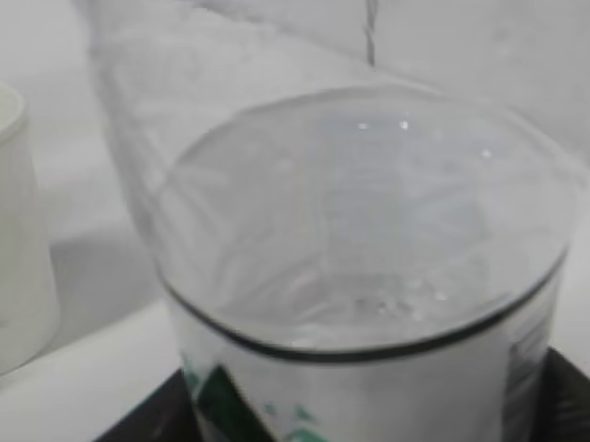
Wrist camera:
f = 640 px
the cup near (8, 305) L/R of the fingertips: Left.
forward end effector travel left to the cup near (8, 305): 11.5 centimetres.
